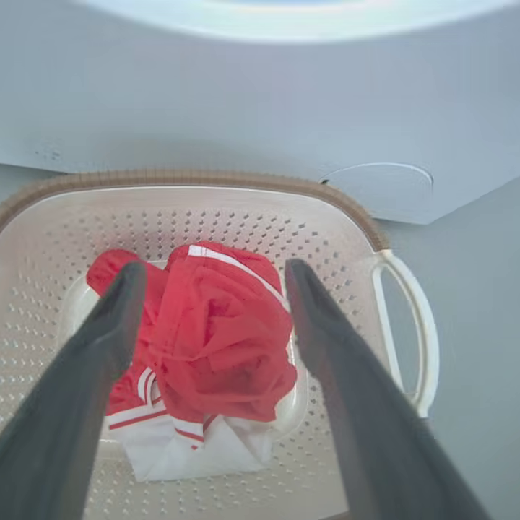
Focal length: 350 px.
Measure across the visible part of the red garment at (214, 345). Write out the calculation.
Actual span ~ 16.8 cm
Edge pixels: (189, 437), (240, 250)
Span in pixels = sqrt((240 - 189)**2 + (437 - 250)**2) = 194 px
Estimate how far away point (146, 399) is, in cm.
28.4
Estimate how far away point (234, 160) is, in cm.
31.9
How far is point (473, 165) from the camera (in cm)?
29.6
